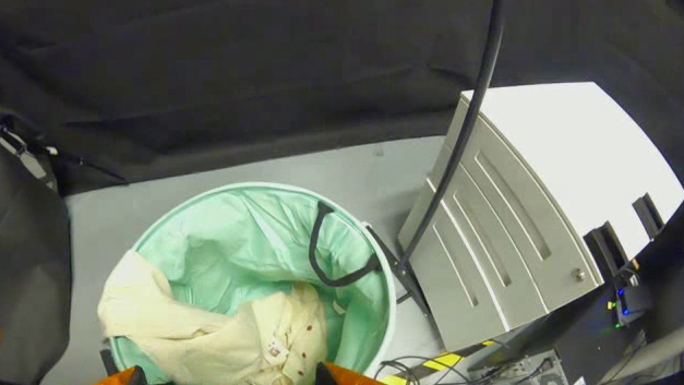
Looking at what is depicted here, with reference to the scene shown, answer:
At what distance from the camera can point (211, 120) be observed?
103.1 centimetres

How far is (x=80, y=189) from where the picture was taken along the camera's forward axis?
1.031m

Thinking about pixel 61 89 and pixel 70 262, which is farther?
pixel 70 262

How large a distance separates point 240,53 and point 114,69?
357 millimetres

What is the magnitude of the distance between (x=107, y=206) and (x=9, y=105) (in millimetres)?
567

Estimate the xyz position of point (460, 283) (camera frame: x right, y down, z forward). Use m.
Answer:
(0.257, 0.198, 0.676)

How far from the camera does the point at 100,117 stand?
0.841 metres

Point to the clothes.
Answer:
[220,339]

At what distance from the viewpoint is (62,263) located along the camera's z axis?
89.4cm

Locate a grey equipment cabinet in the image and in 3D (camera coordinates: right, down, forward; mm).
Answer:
[504, 241], at (281, 83, 541)

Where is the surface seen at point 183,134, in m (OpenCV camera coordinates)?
(-0.502, -0.223, 1.039)

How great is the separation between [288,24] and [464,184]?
0.644 meters

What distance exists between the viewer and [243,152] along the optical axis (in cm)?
114.7

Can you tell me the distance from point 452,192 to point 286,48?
62.3cm

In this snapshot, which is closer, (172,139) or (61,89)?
(61,89)

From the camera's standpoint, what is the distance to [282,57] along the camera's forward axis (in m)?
0.934

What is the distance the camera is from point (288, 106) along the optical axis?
109.1 cm

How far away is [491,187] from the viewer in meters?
0.566

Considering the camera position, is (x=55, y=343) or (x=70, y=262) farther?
(x=70, y=262)
